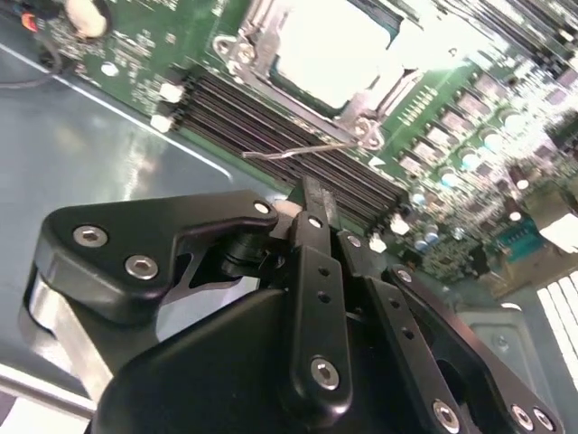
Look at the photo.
Check if the surface at (91, 221) is closer to camera than the surface at (235, 223).
Yes.
Find the distance between the surface at (145, 39) and the camera. [cm] No need to be exact. Don't use digits.
Nineteen centimetres.
Measure how much further back the surface at (171, 88) is relative to the surface at (434, 398). [cm] No need to be exact. Don't use digits.
Eleven centimetres.
Please report the distance between the lens and the surface at (219, 334). [cm] No need to be exact. Don't use digits.
Seven centimetres.
If I'm looking through this camera, how far away is the surface at (46, 301), in cm? No need to be exact. Don't use digits.
Seven centimetres.
Distance, the surface at (235, 223) to the surface at (434, 398), in cm? No need to be exact. Don't use digits.
Six centimetres.
How far is the surface at (171, 88) to the surface at (145, 39), in cm? No need to be exact. Don't use digits.
Three centimetres.
